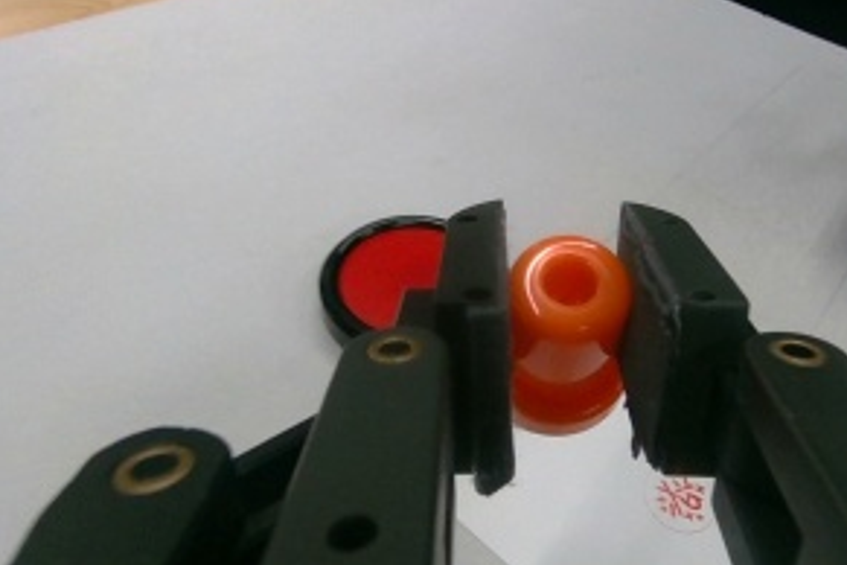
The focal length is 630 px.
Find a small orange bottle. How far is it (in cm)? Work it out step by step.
Location: (566, 278)
Edge pixels: (570, 237), (570, 432)
Size in pixels = 432 - 237 = 195 px
Actual size ≈ 3.2 cm
Distance from the camera = focal length × actual size / size in pixels = 630 × 3.2 / 195 = 10.3 cm
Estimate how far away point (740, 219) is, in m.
0.302
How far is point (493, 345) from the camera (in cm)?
7.9
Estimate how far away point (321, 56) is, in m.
0.341
